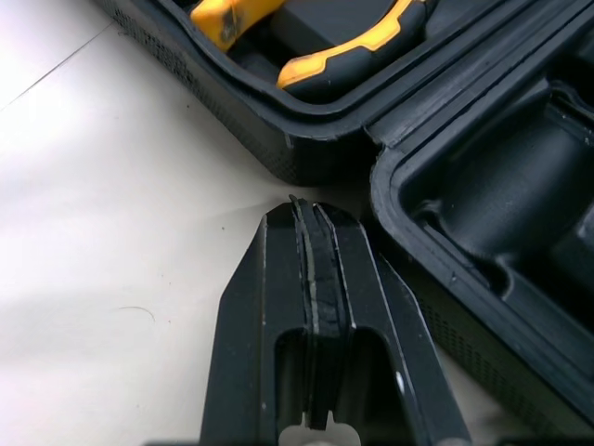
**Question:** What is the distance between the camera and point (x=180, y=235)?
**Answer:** It's roughly 4 in from the lens.

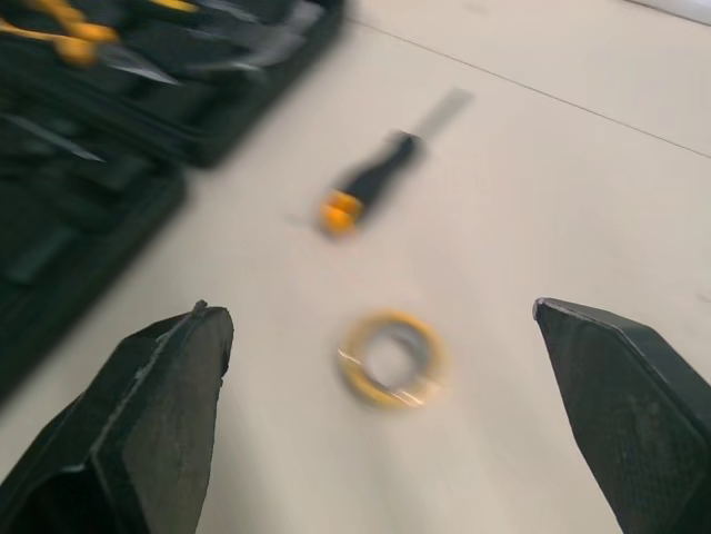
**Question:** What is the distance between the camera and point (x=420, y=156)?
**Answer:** It's roughly 11 in from the lens.

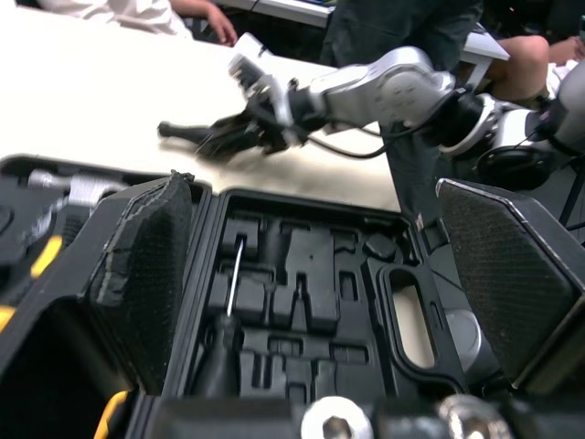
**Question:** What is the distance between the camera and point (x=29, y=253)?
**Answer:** It's roughly 10 in from the lens.

